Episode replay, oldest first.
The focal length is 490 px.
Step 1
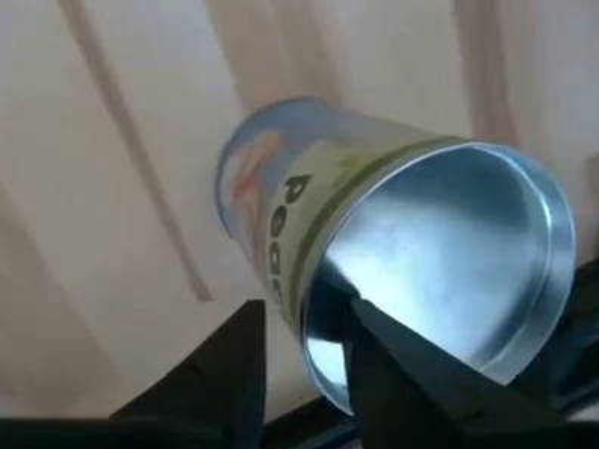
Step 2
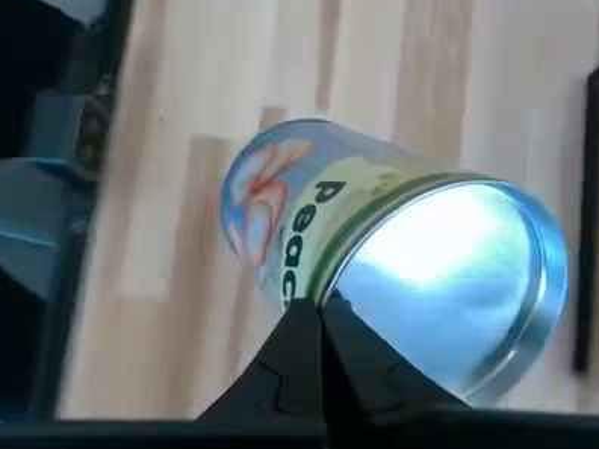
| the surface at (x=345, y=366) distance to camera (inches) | 2.9 |
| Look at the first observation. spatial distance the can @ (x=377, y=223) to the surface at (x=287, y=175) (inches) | 1.0 |
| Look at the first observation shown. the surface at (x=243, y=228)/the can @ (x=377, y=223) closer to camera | can @ (x=377, y=223) |
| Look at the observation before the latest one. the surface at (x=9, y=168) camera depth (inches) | 5.7 |
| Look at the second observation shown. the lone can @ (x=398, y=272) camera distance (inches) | 5.2 |
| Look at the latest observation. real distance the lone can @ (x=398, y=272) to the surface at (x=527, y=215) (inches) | 1.4 |
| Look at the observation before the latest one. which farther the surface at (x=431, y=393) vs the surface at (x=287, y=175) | surface at (x=287, y=175) |
